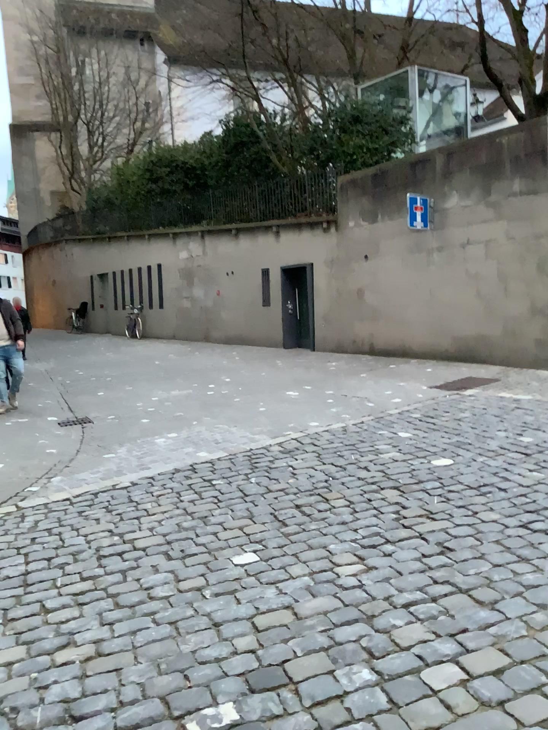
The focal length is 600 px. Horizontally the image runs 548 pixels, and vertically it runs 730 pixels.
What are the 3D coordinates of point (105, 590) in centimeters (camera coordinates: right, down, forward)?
(-79, 110, 285)

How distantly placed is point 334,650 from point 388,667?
21 centimetres

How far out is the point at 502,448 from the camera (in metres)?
4.65

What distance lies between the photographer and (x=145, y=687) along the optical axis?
6.77ft

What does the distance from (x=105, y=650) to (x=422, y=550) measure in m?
1.53

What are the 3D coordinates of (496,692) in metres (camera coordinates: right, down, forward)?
(0.70, 1.04, 1.88)

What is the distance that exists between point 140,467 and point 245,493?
113 centimetres

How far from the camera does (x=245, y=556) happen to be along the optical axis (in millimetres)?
3113

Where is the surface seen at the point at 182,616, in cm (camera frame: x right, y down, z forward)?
(-38, 109, 254)

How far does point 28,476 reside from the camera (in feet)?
16.0

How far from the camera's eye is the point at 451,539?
3076 mm

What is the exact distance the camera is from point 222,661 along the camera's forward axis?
217cm

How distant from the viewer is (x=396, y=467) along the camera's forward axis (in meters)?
4.39

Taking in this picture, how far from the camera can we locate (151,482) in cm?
453

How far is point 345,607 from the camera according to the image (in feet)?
8.11

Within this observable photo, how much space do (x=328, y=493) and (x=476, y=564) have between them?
4.46 feet
